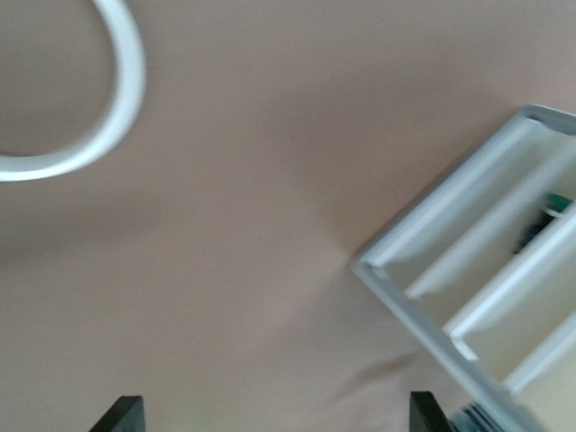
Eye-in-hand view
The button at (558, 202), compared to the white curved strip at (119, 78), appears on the right side in the image.
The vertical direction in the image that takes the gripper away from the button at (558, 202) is down.
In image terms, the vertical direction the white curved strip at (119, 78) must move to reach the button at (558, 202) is down.
